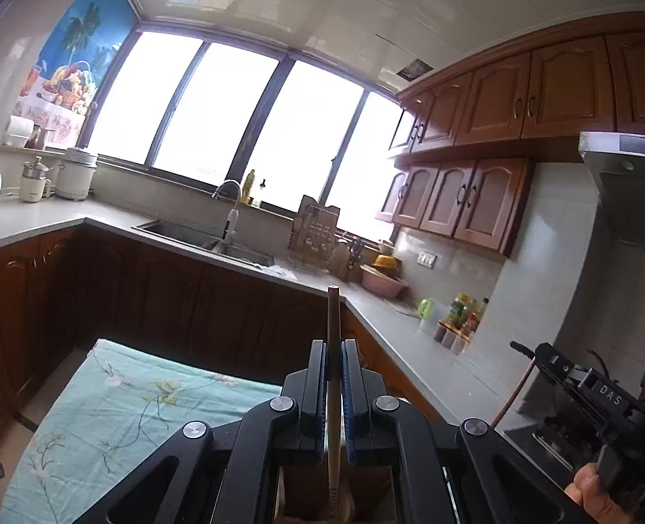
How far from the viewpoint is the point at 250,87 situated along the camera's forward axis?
5.555ft

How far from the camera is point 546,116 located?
69.1 cm

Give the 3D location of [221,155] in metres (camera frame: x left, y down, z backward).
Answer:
(0.652, -0.682, -1.711)

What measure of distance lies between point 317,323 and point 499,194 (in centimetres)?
94.6

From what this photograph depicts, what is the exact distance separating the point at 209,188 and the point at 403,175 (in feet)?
4.027

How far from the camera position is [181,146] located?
163.7cm

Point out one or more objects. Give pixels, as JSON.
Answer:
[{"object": "table", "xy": [100, 426]}, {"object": "wooden holder", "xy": [314, 503]}]

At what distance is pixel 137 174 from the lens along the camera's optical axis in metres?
1.508

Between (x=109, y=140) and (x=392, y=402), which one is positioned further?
(x=109, y=140)

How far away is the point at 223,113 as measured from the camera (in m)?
1.682

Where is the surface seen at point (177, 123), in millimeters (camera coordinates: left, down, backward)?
(970, -916, -1609)

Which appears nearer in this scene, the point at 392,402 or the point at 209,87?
the point at 392,402

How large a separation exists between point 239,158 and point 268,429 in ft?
6.176

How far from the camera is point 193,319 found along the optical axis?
112.1cm

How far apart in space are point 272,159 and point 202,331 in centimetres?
116.7

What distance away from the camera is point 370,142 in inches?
75.48

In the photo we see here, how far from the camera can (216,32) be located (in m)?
1.464

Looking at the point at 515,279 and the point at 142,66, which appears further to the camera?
the point at 142,66
